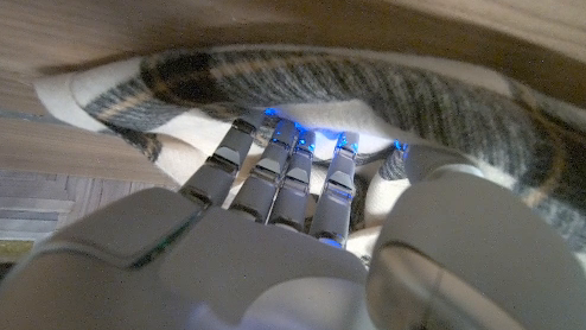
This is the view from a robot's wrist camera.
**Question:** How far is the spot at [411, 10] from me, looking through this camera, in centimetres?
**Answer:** 7.9cm.

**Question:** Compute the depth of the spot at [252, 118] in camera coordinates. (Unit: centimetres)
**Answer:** 12.1cm.

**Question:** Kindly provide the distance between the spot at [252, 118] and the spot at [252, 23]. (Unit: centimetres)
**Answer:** 4.0cm.

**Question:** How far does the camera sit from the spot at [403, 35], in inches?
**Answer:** 3.5in.

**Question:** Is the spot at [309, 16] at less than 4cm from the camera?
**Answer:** No.

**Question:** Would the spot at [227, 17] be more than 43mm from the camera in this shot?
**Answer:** Yes.

